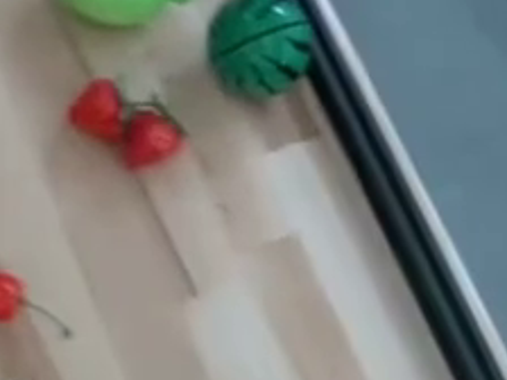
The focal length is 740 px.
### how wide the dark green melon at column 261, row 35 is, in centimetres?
6.0 centimetres

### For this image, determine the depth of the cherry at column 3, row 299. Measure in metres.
0.384 metres

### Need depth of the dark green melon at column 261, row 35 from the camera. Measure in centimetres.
41.6 centimetres

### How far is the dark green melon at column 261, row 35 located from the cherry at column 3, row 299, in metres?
0.204 metres

